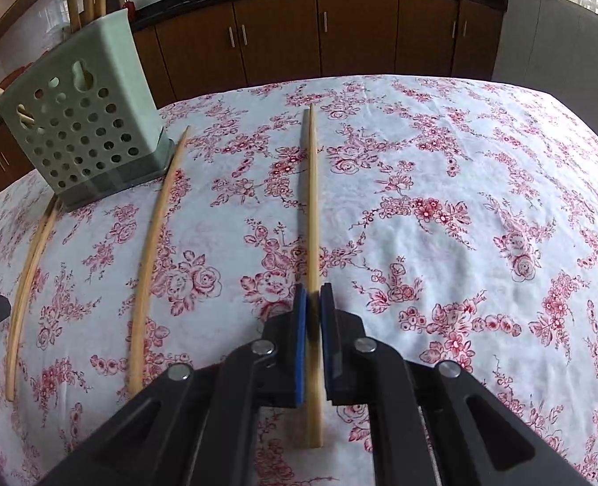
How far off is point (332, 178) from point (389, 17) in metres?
1.34

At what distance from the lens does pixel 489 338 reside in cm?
10.5

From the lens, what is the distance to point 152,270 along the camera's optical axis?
14.8 cm

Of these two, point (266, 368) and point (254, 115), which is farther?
point (254, 115)

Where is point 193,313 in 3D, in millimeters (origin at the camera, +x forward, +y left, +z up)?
(131, 55, -37)

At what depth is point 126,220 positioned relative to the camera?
0.579ft

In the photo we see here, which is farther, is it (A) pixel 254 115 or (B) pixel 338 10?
(B) pixel 338 10

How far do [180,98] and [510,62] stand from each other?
1.89m

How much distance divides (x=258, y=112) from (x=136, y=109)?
4.96 inches

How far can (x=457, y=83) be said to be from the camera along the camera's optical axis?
28.4 centimetres

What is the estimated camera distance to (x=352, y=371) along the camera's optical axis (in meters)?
0.07

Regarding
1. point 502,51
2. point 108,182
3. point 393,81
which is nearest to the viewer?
point 108,182

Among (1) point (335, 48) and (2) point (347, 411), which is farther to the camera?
(1) point (335, 48)

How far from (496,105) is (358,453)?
15.07 inches

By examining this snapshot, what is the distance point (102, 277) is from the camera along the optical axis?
14.8cm

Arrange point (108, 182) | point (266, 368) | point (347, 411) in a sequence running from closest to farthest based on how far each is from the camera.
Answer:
1. point (266, 368)
2. point (347, 411)
3. point (108, 182)

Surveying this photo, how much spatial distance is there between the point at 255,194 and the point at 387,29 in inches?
53.88

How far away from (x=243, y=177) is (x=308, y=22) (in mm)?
1209

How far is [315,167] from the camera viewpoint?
0.18m

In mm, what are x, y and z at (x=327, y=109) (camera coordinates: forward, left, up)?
(239, -27, 128)

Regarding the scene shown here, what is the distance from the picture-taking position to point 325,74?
1175mm

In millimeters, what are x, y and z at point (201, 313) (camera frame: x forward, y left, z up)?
(131, 50, -37)

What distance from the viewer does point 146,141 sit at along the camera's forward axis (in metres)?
0.18
